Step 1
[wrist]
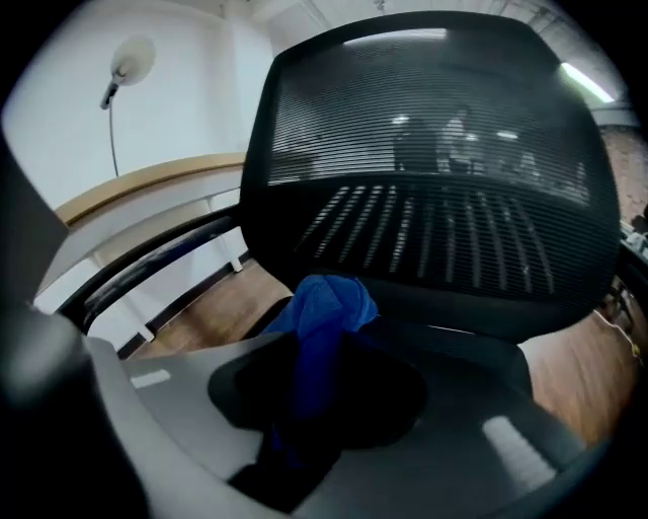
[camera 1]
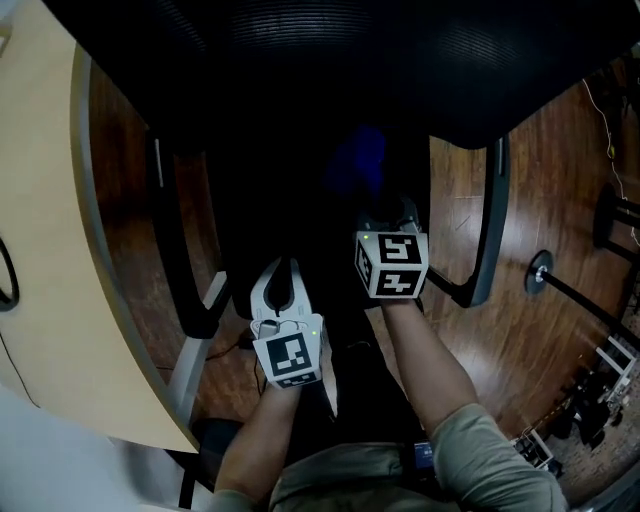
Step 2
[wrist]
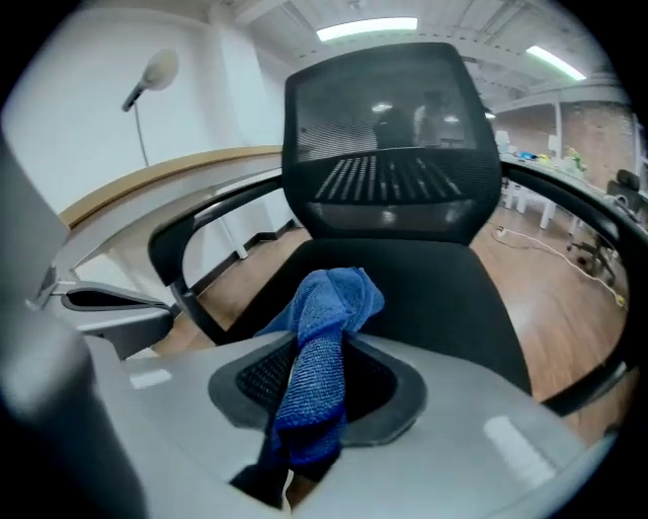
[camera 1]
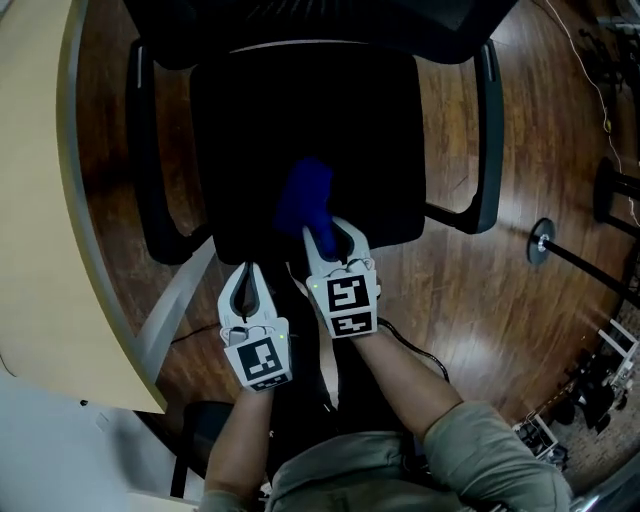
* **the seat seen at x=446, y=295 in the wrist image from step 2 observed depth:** 220 millimetres
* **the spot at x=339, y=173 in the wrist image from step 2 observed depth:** 325 millimetres
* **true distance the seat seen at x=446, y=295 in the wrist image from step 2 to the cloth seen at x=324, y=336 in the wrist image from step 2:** 255 millimetres
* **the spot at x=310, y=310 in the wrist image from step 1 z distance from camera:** 101 millimetres
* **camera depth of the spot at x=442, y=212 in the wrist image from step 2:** 275 millimetres
